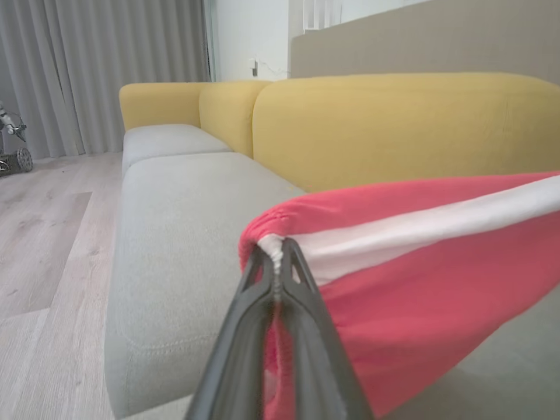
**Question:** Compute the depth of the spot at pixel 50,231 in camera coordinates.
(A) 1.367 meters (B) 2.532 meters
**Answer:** (A) 1.367 meters

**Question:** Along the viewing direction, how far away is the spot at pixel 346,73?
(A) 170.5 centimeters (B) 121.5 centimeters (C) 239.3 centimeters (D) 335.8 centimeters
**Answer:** (B) 121.5 centimeters

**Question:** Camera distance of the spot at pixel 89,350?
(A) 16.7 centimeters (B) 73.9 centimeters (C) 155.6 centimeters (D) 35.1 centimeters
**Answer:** (B) 73.9 centimeters

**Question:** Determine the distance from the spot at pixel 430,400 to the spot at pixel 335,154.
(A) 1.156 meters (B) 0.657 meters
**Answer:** (B) 0.657 meters

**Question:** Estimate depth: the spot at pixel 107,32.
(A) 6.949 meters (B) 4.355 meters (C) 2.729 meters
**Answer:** (C) 2.729 meters

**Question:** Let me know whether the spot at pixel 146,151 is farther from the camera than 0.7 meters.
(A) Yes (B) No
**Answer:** (A) Yes

